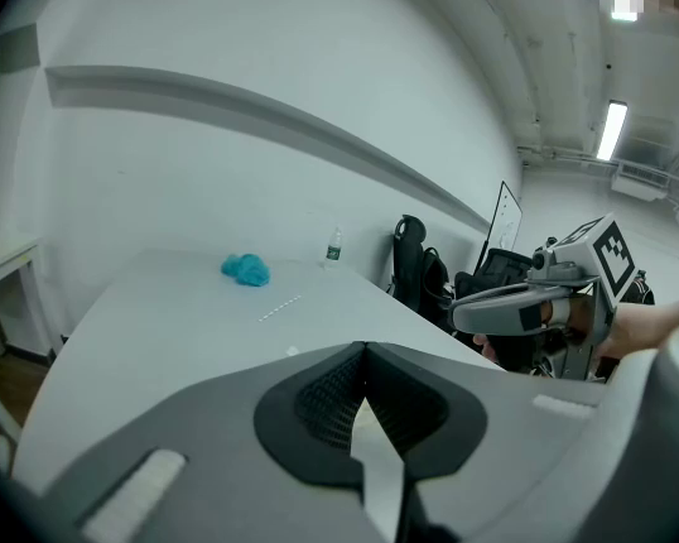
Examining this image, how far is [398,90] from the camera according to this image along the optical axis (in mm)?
858

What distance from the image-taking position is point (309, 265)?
3.206 feet

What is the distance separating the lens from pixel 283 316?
1.724ft

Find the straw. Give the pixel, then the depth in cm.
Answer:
(282, 307), 56.6 cm

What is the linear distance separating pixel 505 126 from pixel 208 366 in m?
3.72

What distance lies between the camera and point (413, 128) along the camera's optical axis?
40.21 inches

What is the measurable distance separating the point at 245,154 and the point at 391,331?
0.99 metres

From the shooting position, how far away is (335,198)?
1.11 m

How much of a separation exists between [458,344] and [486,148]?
2.36 m

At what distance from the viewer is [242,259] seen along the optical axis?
655mm

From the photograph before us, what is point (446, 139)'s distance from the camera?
1206 mm

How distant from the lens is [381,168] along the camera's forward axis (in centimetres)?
118.2

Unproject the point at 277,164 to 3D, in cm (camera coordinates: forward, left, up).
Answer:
(87.8, 33.2, 54.0)

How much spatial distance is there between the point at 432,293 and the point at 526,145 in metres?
3.53

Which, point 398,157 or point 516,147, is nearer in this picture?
point 398,157

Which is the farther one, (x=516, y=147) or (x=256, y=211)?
(x=516, y=147)

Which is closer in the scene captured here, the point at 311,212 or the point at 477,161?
the point at 311,212

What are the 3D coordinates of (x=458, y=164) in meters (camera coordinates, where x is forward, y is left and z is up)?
(1.393, -1.091, 0.985)
